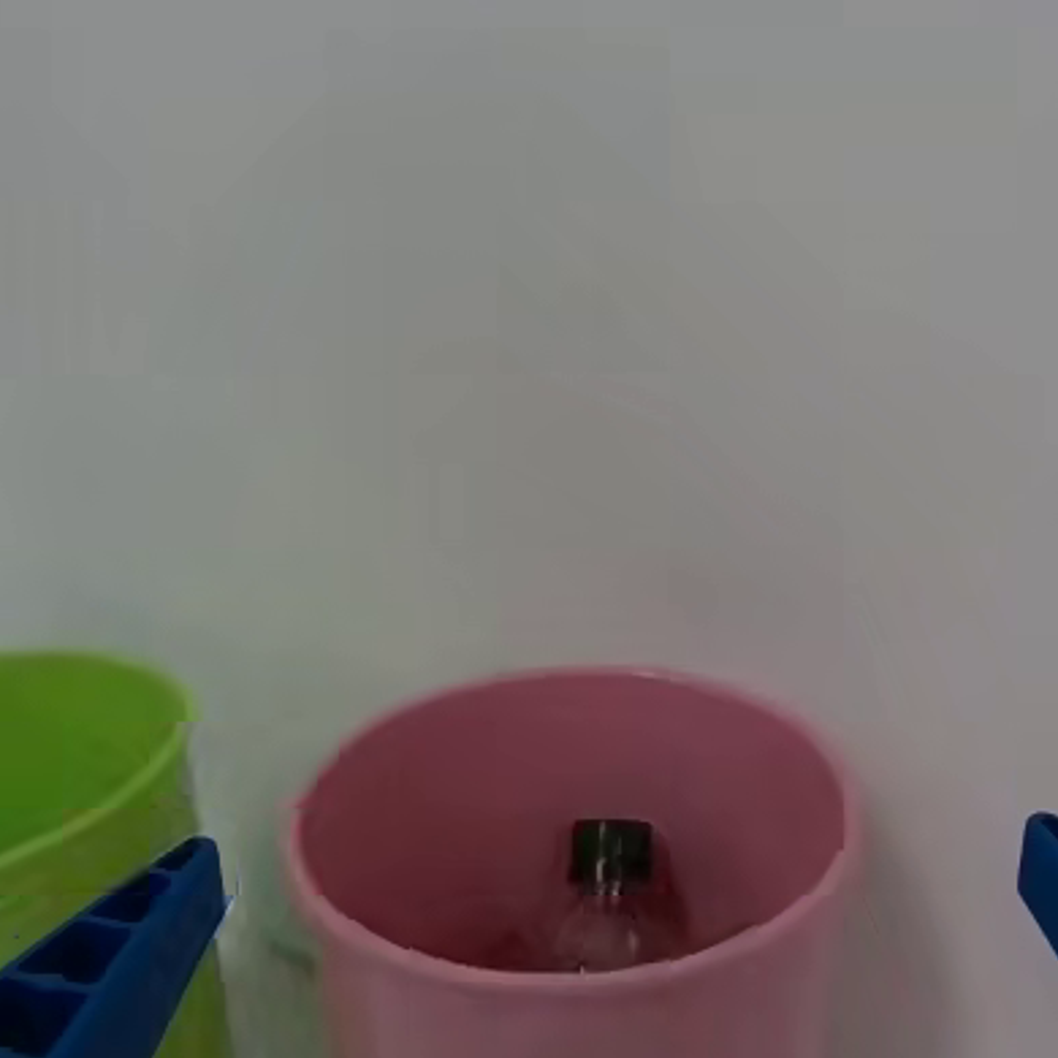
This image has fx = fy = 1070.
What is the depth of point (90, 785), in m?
0.424
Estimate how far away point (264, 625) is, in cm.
48.0
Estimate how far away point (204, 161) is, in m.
0.413
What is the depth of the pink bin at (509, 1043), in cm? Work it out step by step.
Actual span ~ 13.2 cm
Endpoints: (335, 1043), (817, 1043)
Span in pixels = 817 - 335 = 482 px
Depth = focal length * actual span / span in pixels = 1070 * 13.2 / 482 = 29.3 cm
